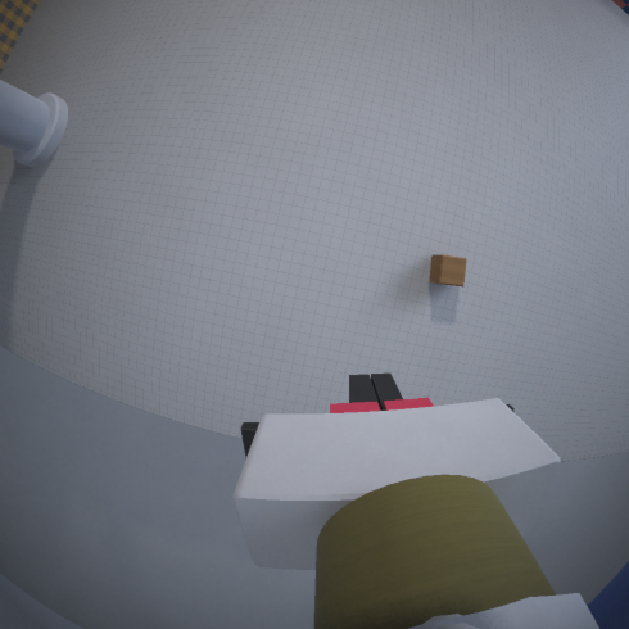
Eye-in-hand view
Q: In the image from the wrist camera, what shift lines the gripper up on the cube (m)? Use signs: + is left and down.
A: -0.076, -0.063
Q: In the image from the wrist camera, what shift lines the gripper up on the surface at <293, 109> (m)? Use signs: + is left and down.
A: 0.054, -0.206
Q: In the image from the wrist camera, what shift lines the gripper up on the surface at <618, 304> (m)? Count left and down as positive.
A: -0.360, -0.028
